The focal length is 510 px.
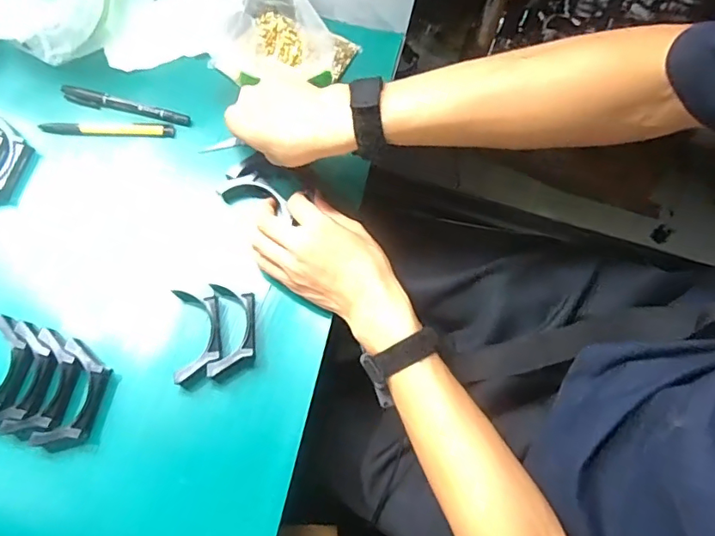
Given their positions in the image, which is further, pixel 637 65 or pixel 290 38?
pixel 290 38

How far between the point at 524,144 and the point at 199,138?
1.024 ft

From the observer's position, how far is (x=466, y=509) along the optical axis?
37.4cm

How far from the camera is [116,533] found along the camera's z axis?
1.360 feet

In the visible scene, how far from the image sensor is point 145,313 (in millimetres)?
486

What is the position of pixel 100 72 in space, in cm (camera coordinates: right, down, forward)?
(-26.5, -20.2, 51.0)

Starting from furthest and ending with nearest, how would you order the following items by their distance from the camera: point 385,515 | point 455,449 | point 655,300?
point 385,515
point 655,300
point 455,449

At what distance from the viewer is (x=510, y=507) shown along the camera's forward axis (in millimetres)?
375

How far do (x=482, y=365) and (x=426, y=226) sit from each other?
16.4 centimetres

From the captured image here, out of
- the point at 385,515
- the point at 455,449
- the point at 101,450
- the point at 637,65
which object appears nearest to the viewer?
the point at 637,65

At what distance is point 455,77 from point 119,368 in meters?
0.379

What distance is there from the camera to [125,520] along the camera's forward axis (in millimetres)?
419

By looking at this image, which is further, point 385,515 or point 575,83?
point 385,515

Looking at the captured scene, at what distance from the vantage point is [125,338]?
0.474m

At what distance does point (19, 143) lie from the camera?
480 mm

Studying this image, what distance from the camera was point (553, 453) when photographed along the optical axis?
476 millimetres

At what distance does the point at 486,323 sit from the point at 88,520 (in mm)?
398

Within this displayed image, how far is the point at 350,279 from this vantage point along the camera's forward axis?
42.5 centimetres

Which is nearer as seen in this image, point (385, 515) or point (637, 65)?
point (637, 65)

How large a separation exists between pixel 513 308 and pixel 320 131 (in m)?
0.255

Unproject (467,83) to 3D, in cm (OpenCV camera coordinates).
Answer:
(7.7, -13.1, 37.3)

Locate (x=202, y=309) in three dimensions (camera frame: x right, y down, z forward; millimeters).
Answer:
(-141, 38, 456)

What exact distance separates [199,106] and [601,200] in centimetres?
90.6
